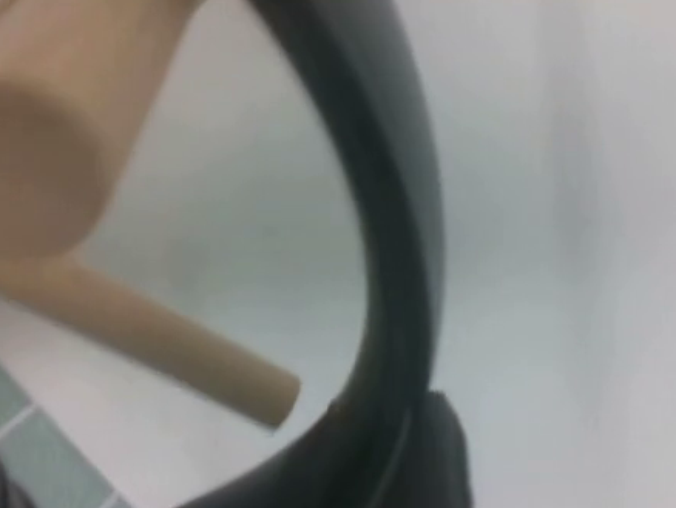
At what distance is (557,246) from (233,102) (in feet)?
0.395

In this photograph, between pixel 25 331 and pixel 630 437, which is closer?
pixel 630 437

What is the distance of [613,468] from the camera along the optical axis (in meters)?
0.323

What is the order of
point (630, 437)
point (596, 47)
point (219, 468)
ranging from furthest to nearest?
point (219, 468) → point (630, 437) → point (596, 47)

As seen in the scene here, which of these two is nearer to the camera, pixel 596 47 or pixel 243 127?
pixel 596 47

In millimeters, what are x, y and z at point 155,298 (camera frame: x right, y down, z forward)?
(-72, 18, 369)

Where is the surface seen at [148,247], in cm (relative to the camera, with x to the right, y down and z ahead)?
(-7.3, -0.2, 36.3)

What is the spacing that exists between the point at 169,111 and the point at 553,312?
0.499ft

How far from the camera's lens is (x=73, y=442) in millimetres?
411

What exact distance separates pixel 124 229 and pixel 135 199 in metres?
0.014

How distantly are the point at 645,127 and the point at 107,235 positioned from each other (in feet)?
0.668

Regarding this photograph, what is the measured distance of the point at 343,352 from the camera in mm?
346

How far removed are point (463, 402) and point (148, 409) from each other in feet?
0.469

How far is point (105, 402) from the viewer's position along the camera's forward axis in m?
0.406

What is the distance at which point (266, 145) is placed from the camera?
1.073ft

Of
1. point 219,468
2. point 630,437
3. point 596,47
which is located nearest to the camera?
point 596,47

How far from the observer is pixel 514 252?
0.306m

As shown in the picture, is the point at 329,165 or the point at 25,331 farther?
the point at 25,331

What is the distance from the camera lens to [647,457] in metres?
0.316

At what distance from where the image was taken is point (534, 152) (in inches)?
11.44

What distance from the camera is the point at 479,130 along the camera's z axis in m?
0.295

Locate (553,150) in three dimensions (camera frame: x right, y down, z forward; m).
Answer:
(0.066, -0.032, 0.288)

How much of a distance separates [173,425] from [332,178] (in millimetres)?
143
